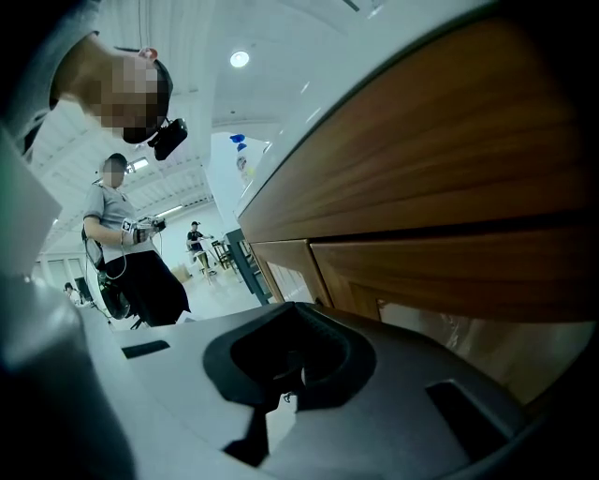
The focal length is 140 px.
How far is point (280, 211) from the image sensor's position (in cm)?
15.6

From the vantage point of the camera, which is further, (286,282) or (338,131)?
(286,282)

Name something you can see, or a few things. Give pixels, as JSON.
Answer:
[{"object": "person", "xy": [126, 253]}]

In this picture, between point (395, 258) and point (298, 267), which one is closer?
point (395, 258)

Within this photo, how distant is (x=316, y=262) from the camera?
0.454ft

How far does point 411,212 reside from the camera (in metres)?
0.055

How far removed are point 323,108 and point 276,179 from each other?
0.082 m

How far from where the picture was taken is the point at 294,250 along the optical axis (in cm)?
16.5

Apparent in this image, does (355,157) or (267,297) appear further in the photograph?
(267,297)

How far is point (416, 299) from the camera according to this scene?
0.069 metres

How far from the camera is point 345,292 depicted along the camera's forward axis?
4.62 inches

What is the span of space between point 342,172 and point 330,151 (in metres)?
0.014

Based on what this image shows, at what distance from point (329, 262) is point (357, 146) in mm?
88

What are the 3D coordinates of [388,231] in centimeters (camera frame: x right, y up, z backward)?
(5.0, 0.2, -6.9)

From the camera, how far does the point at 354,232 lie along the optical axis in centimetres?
8.7

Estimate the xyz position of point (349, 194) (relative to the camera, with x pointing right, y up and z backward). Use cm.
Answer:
(3.1, 2.4, -7.9)

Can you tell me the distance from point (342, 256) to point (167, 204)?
209.83 inches

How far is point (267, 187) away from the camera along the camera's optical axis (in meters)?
0.158
